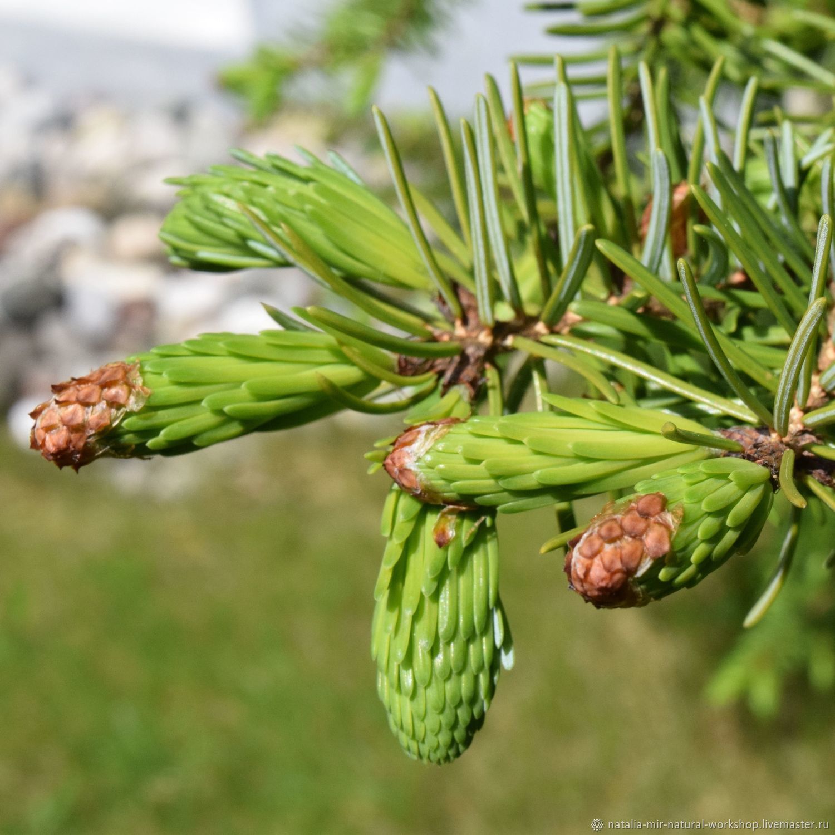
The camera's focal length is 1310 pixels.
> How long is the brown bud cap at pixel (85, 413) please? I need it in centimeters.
I make the brown bud cap at pixel (85, 413) about 1.1 cm.
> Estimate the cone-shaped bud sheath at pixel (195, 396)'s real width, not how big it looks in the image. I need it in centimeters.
The cone-shaped bud sheath at pixel (195, 396): about 0.9 cm.
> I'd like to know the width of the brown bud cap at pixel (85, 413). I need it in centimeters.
I'd say 0.7 cm.
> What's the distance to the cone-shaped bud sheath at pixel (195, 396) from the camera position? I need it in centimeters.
11.3 cm, roughly.
